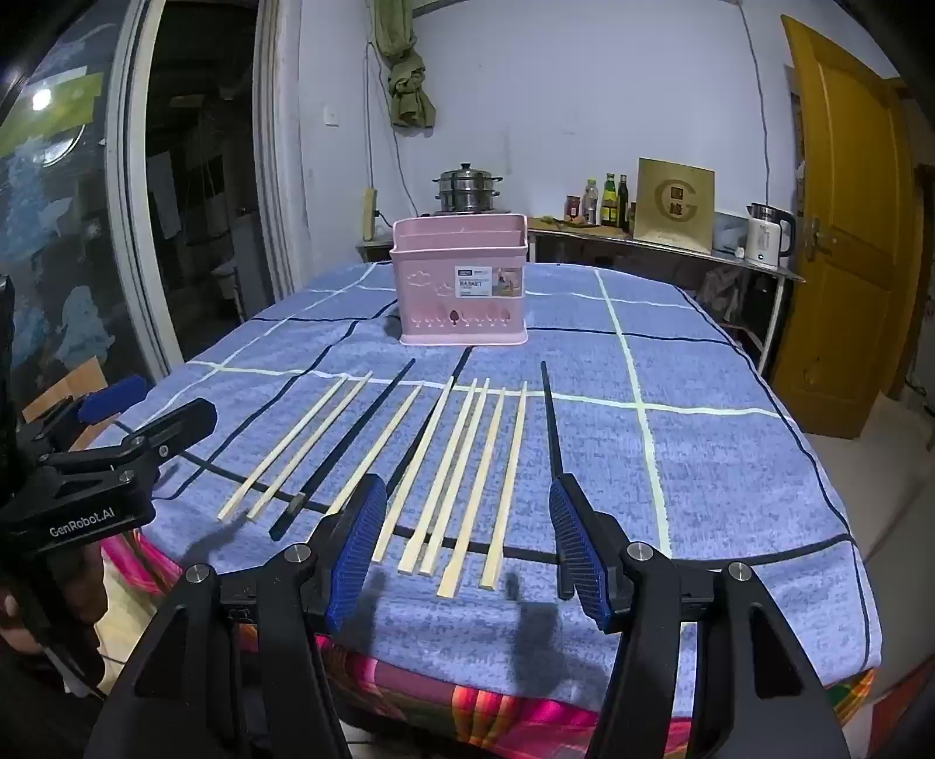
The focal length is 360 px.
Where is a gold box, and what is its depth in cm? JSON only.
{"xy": [673, 193], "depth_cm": 93.5}
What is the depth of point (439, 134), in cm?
149.3
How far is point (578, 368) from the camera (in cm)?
33.8
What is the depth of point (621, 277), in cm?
62.4
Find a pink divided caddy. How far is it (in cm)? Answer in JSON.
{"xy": [456, 267], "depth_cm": 35.7}
